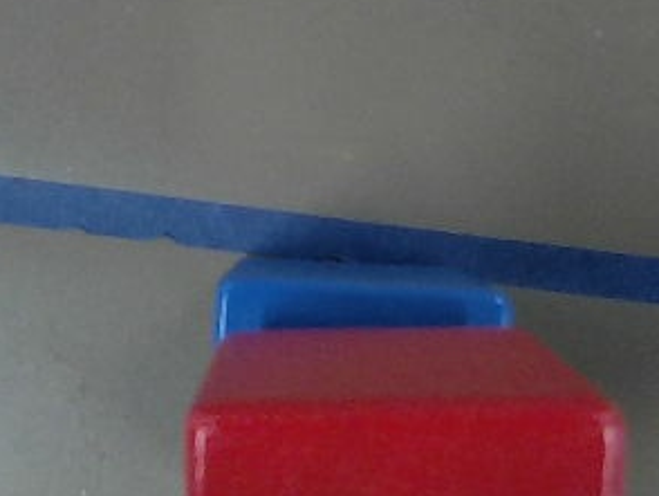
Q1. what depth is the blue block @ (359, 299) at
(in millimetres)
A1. 175

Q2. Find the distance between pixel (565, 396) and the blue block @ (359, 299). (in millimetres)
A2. 60

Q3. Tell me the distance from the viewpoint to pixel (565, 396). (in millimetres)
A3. 120

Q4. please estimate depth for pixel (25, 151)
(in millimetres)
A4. 218

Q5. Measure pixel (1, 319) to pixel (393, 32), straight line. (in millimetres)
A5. 103

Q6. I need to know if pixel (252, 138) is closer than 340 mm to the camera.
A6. yes

